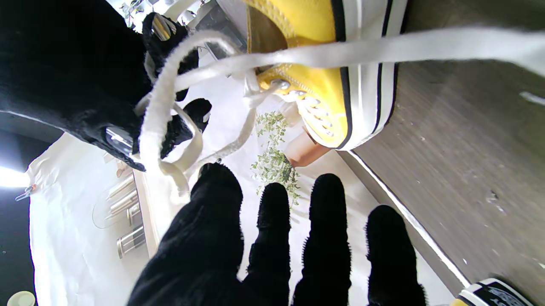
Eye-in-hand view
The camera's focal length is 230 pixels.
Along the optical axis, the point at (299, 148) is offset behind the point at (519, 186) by 45 centimeters.
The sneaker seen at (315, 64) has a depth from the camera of 10 centimeters.
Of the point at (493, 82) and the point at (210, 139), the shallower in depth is the point at (493, 82).
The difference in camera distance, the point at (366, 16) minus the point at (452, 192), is -7 centimeters.
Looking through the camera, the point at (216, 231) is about 6 centimeters away.
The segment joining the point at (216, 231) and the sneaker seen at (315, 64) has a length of 8 centimeters.
